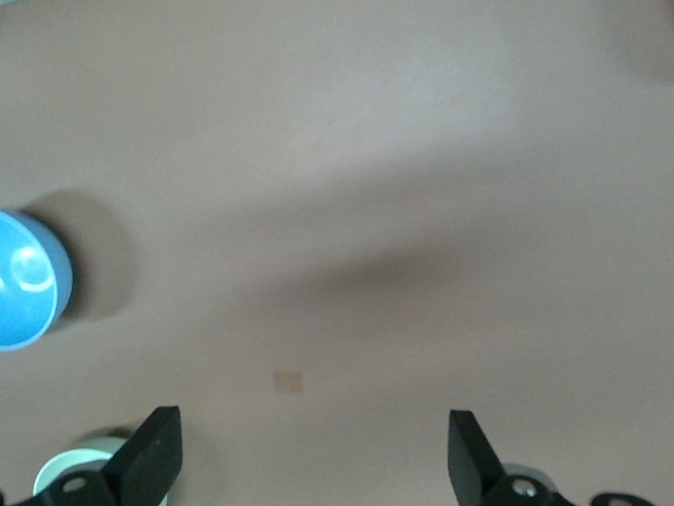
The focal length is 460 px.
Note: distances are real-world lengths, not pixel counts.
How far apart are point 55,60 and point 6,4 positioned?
0.061 metres

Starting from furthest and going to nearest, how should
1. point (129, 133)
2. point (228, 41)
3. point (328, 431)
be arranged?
point (328, 431), point (129, 133), point (228, 41)

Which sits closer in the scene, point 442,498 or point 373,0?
point 373,0

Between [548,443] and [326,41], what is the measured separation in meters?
0.442

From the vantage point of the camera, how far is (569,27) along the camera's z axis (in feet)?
1.207

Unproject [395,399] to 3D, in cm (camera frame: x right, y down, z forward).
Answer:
(6.0, 14.9, 46.1)

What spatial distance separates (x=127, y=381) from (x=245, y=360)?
13.5 cm

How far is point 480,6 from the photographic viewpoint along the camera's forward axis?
0.372 m

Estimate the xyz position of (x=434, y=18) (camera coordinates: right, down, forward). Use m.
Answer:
(0.082, -0.197, 0.378)

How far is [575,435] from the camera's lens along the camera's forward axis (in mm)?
449

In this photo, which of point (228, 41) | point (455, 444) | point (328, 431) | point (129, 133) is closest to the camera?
point (455, 444)

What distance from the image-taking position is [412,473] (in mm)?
479

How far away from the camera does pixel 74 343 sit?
0.488 meters

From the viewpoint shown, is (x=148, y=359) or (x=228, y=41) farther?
(x=148, y=359)

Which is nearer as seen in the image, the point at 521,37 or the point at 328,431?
the point at 521,37

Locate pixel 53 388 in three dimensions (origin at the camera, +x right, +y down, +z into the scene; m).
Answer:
(-0.311, 0.149, 0.504)

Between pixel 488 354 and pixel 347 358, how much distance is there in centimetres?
13.9

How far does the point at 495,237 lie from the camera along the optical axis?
41.3 centimetres

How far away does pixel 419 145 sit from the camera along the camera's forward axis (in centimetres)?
40.3

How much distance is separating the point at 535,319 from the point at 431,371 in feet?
0.368

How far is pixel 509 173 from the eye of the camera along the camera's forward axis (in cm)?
40.0

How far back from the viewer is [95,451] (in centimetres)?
48.9

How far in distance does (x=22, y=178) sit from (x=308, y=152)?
11.28 inches
